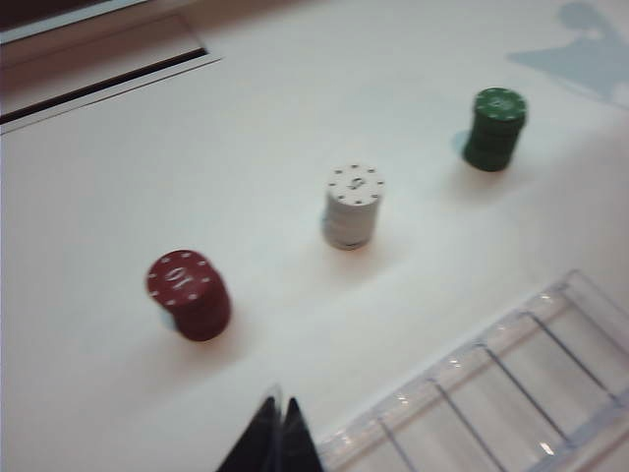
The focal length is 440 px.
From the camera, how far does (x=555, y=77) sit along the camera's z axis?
0.44m

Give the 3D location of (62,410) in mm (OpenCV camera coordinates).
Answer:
(-158, 105, 271)

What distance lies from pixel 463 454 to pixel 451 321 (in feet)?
0.26

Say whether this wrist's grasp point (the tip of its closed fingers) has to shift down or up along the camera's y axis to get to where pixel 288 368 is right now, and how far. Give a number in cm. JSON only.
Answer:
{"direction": "down", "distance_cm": 4.5}

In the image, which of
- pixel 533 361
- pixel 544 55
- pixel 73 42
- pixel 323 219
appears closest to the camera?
pixel 533 361

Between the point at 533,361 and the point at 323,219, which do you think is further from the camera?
the point at 323,219

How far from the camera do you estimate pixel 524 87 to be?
432mm

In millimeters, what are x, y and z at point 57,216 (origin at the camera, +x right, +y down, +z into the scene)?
(-210, -16, 354)

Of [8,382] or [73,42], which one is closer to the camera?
[8,382]

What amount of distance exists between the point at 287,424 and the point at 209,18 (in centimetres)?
52.6

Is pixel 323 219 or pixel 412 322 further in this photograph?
pixel 323 219

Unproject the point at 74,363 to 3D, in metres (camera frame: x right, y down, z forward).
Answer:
(-0.159, 0.081, 0.287)

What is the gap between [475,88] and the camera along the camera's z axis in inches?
17.02

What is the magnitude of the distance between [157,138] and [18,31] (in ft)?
0.86

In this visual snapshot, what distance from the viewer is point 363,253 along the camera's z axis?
0.33m

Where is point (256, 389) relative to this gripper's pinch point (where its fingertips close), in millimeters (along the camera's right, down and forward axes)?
(-32, 56, 180)

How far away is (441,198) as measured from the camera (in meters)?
0.36

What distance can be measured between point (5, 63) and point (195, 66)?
0.674 feet

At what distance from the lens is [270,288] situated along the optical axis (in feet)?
1.03

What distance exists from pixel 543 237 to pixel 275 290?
0.660 ft

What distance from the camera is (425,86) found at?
436 mm

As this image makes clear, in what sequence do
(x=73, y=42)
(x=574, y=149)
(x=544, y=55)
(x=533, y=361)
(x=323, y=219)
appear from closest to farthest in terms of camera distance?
(x=533, y=361) < (x=323, y=219) < (x=574, y=149) < (x=544, y=55) < (x=73, y=42)

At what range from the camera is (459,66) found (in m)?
0.45

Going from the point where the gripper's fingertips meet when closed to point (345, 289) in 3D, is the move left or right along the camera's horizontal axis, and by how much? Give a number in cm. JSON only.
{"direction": "right", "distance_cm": 2.5}

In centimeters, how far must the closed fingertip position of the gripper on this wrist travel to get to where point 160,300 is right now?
17.8

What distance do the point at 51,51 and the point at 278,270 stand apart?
0.38 meters

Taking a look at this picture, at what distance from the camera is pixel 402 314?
300mm
